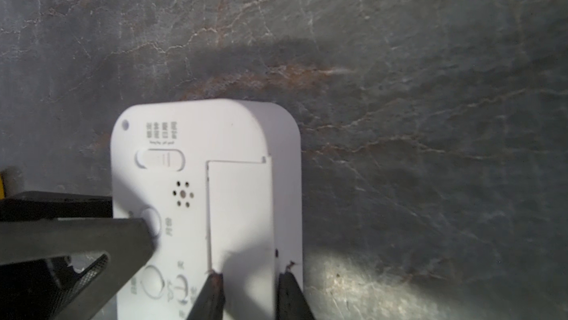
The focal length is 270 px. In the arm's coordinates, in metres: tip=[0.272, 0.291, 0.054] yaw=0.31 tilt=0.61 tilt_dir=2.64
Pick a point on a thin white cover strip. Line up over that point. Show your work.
Thin white cover strip: at (242, 210)
Where the gripper would land: (249, 291)
Gap right in the image ≈ 0.000 m
Gap up in the image ≈ 0.028 m
Image right, in the arm's axes = (cos(yaw), sin(yaw)) = (cos(0.31), sin(0.31)) = (0.952, 0.305)
Image up, in the arm's axes = (-sin(yaw), cos(yaw)) = (-0.305, 0.952)
Move = gap right * image right + gap up * image up = 0.000 * (0.952, 0.305) + 0.028 * (-0.305, 0.952) = (-0.009, 0.027) m
New position = tip + move = (0.272, 0.291) + (-0.009, 0.027) = (0.263, 0.318) m
Length of the move = sqrt((-0.009)^2 + 0.027^2) = 0.028 m
Lined up already (within 0.02 m)? 0.028 >= 0.02, so no
